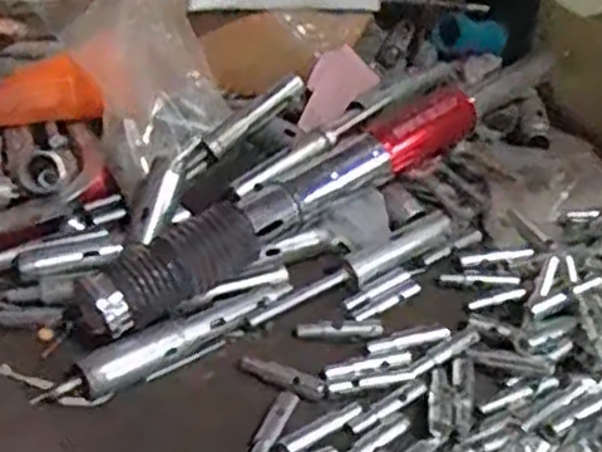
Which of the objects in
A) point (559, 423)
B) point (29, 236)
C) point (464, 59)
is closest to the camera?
point (559, 423)

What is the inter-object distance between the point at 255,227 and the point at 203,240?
0.033 m

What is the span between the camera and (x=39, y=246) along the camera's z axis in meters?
0.537

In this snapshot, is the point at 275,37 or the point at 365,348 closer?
the point at 365,348

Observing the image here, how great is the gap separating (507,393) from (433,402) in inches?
1.89

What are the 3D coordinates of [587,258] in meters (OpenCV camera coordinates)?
(0.185, 0.021, 0.541)

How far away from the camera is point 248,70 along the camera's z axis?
2.078ft

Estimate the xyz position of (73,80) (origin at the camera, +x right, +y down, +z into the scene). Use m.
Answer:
(-0.146, -0.093, 0.543)

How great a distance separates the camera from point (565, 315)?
0.504m

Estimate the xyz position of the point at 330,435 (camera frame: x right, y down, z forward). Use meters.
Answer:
(0.016, 0.111, 0.446)

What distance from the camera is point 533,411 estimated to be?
1.489 ft

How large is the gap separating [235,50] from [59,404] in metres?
0.293

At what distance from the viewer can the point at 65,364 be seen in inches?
19.02

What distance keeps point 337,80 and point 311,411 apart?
0.266 metres

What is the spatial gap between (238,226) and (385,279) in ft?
0.345

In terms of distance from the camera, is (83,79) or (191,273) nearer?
(191,273)

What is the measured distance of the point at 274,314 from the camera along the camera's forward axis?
1.688 ft

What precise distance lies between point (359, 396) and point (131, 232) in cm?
18.1

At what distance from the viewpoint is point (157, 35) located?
1.809 feet

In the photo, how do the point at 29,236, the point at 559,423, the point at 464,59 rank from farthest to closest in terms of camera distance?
the point at 464,59, the point at 29,236, the point at 559,423

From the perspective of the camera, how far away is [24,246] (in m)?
0.537

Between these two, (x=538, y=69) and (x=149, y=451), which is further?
(x=538, y=69)

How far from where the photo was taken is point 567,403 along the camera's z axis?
45.2 cm
